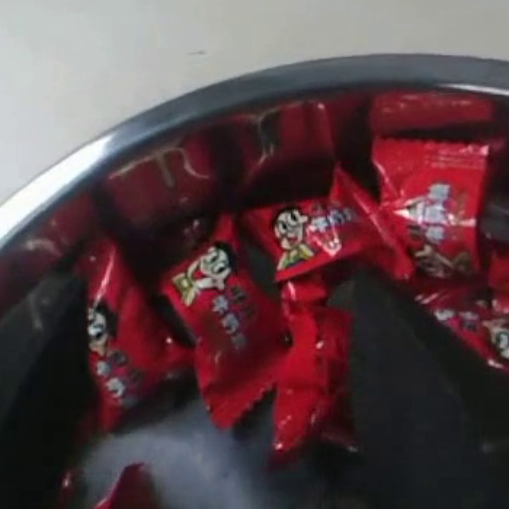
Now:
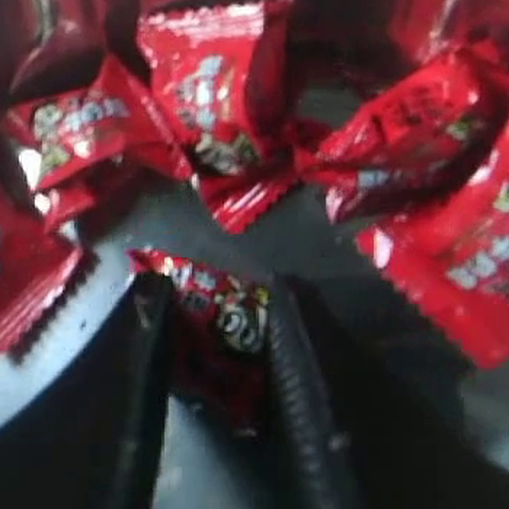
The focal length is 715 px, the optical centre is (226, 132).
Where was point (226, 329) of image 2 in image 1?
on the gripper
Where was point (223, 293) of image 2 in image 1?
on the gripper
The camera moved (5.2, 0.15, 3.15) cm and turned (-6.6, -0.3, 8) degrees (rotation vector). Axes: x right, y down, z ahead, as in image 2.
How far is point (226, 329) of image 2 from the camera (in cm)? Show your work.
Match in image 1: it moves with the camera, so can't triangulate
Depth by eye ≈ 10.2 cm
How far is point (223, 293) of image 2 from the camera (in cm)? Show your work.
Match in image 1: it moves with the camera, so can't triangulate
Depth by eye ≈ 10.7 cm
